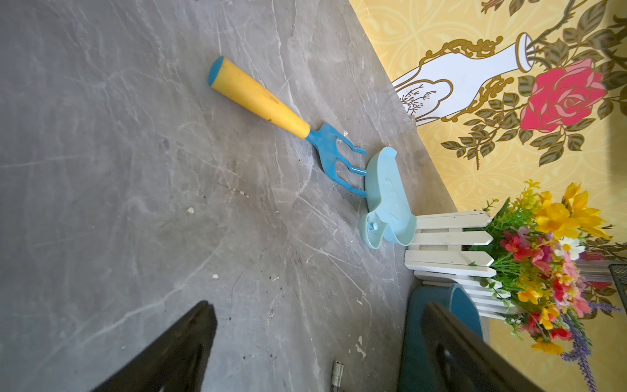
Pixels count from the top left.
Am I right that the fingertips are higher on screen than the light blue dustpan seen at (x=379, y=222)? no
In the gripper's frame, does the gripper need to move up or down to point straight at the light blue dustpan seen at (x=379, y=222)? down
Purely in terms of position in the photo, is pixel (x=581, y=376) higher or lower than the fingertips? lower
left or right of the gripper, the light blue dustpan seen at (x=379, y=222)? right
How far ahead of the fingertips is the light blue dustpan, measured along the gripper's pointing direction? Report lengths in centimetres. 17
